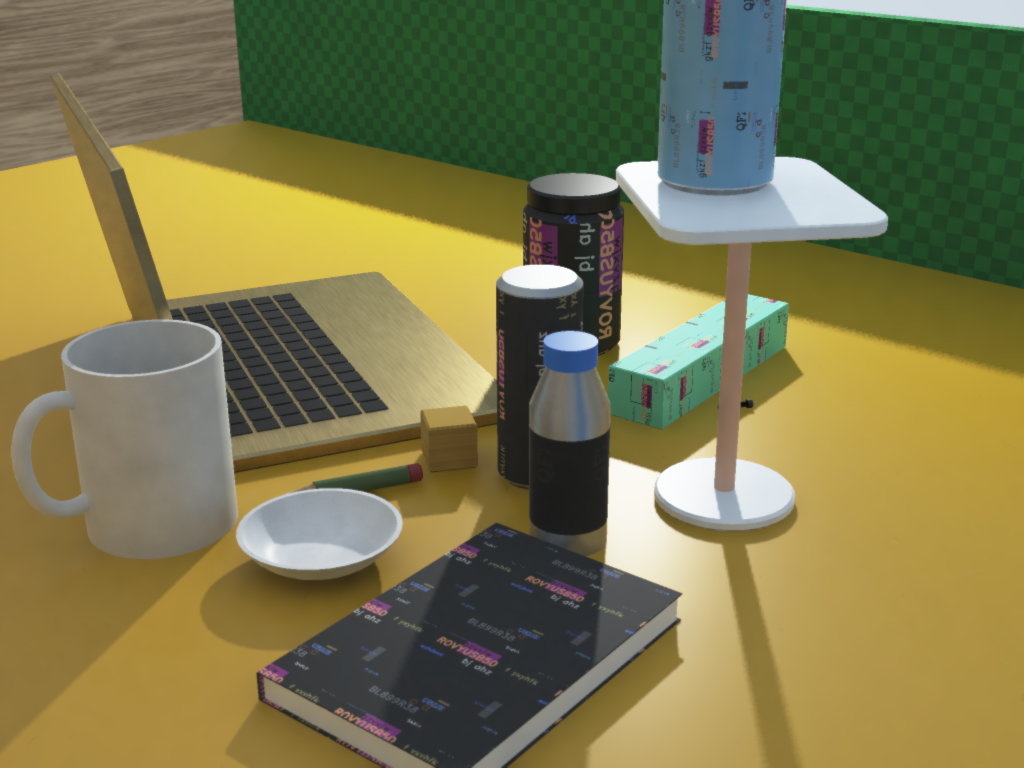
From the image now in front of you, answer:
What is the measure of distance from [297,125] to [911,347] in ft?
3.263

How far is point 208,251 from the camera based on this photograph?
1.300 metres

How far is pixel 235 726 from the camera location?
62.5cm

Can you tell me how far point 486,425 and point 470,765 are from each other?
379 mm

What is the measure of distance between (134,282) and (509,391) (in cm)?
28.2

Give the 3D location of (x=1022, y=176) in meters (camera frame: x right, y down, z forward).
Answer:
(0.442, -0.180, 1.158)

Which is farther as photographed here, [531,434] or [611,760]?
[531,434]

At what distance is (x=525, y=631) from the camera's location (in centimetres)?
66.6

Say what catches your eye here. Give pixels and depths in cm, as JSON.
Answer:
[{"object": "laptop", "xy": [293, 339], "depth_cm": 104.7}, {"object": "marker", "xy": [371, 479], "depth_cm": 83.5}]

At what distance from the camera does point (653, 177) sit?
77.9 centimetres

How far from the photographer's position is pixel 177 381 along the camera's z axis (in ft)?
2.402

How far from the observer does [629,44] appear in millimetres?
1390

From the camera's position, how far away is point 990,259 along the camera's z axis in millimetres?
1199

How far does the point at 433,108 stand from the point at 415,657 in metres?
1.067

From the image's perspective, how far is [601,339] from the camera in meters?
1.035

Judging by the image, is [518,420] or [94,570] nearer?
[94,570]

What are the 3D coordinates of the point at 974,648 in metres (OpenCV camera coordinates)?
(0.235, 0.135, 0.680)
